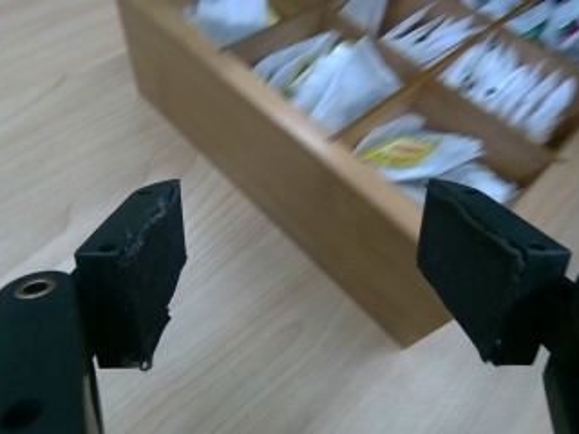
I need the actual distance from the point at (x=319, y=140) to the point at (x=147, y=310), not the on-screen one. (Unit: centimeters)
The distance is about 10.2 cm.
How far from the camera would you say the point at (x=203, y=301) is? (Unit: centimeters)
Close to 19.3 cm.
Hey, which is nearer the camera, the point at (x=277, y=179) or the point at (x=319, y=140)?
The point at (x=319, y=140) sits closer.
